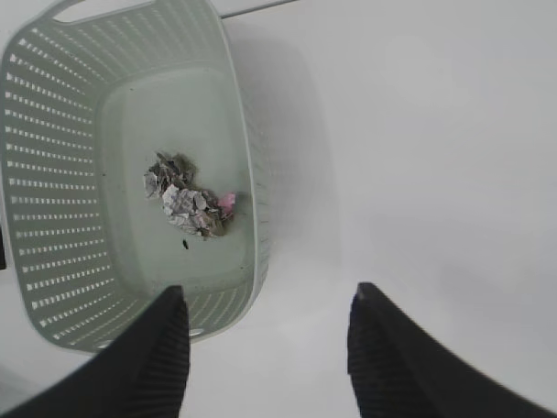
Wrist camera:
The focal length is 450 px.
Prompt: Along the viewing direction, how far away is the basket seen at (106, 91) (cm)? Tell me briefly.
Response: Roughly 36.4 cm from the viewpoint.

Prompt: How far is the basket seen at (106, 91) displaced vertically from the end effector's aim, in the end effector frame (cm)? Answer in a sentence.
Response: That's 0.4 cm up, gripper frame.

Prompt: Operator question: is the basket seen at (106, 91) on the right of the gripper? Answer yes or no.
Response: No

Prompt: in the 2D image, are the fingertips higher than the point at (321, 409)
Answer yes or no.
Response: Yes.

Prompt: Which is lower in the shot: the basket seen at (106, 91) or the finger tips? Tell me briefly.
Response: The finger tips are lower in the shot.

